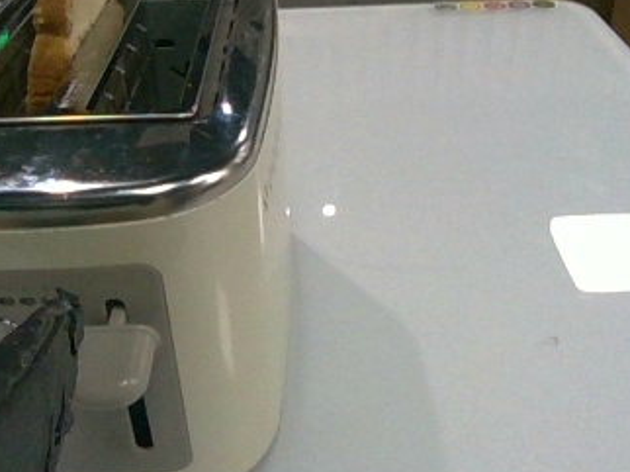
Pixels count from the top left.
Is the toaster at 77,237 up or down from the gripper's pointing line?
down
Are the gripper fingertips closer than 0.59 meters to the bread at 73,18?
yes
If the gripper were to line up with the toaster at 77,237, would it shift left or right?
left
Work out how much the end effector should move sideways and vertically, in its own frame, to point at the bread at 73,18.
left 11.0 centimeters, down 5.8 centimeters
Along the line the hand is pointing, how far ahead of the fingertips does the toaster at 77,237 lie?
12.6 centimeters
